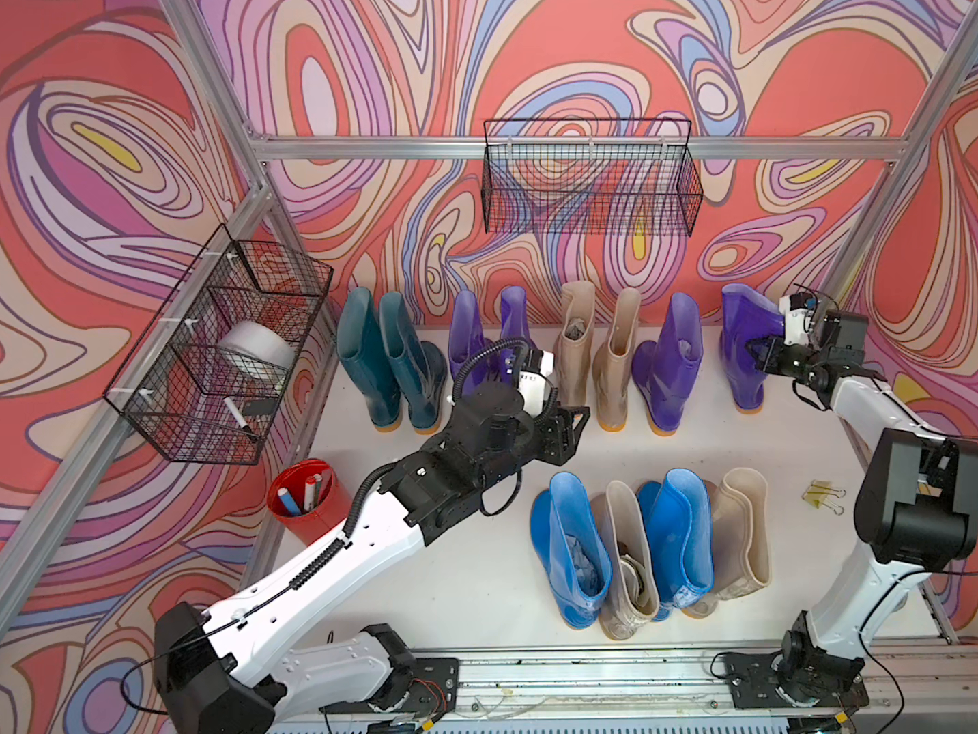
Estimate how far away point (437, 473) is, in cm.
51.3
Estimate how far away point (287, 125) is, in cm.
89.1
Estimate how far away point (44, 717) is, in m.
0.55
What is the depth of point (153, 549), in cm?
70.4
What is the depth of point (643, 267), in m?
1.15
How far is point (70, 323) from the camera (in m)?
0.58
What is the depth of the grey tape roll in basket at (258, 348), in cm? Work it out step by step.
Endpoints: (222, 335), (295, 360)
True span ≈ 11.7 cm
Span in pixels = √((295 − 222)² + (360 − 335)²) = 77 px
Focal length ≈ 500 px
Depth = focal length × true span ÷ span in pixels = 500 × 11.7 ÷ 77 = 76.0 cm
